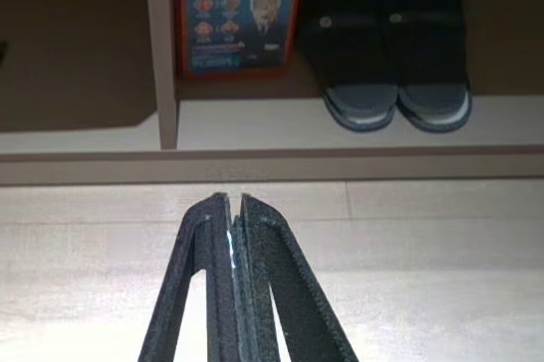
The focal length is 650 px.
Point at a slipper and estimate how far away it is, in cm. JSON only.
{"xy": [339, 34], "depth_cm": 78.6}
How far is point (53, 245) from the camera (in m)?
0.791
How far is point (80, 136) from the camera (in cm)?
77.4
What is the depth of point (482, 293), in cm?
75.4
